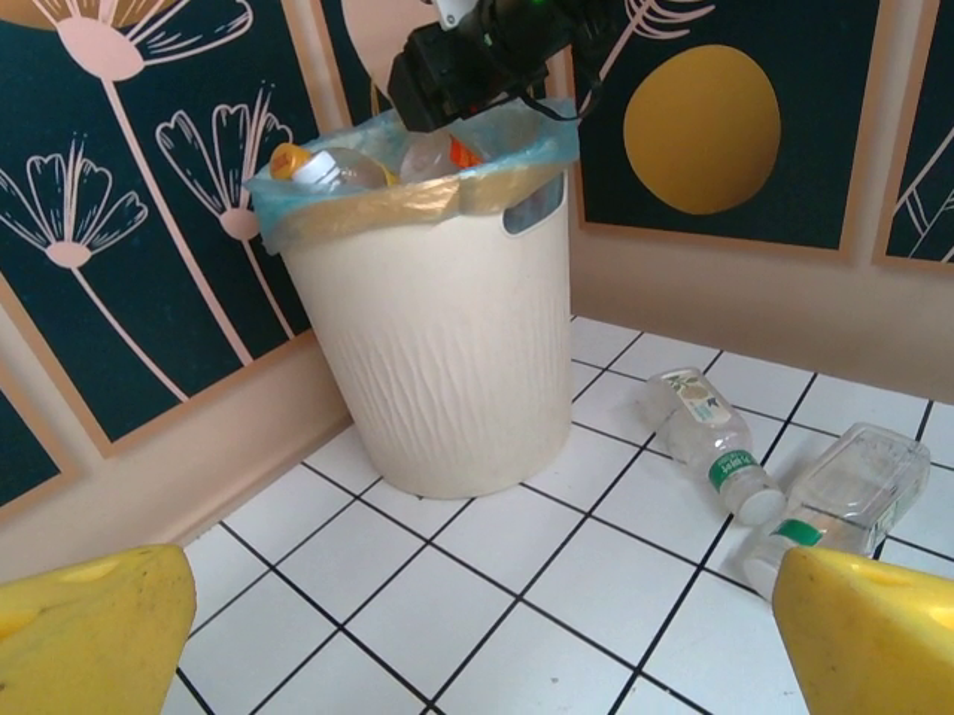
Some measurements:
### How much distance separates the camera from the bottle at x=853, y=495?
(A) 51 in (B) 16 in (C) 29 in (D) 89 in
B

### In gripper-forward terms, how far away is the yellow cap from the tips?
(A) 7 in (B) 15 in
B

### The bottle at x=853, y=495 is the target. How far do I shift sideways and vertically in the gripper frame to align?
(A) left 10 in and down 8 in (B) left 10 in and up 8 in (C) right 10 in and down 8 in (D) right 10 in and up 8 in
C

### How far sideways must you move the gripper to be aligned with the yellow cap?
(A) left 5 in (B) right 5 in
A

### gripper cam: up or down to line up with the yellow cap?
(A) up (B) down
A

